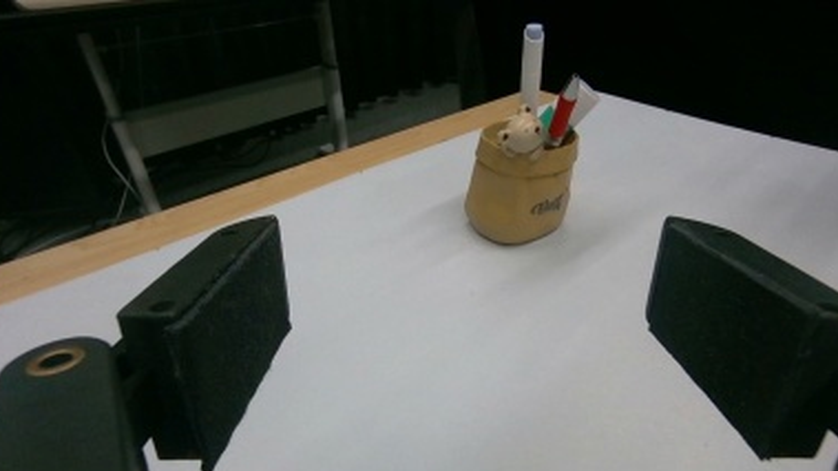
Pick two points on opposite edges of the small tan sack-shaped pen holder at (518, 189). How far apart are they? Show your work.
True span ≈ 7.7 cm
Edges: (472, 176), (570, 192)
Span in the image = sqrt((570 - 472)^2 + (192 - 176)^2) = 99 px
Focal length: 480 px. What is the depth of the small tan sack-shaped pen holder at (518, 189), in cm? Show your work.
Depth = focal length * true span / span in the image = 480 * 7.7 / 99 = 37.3 cm
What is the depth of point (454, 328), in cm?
31.1
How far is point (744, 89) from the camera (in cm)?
87.7
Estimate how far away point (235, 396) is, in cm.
8.1
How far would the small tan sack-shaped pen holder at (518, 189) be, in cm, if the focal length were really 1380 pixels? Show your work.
Depth = focal length * true span / span in the image = 1380 * 7.7 / 99 = 107.3 cm
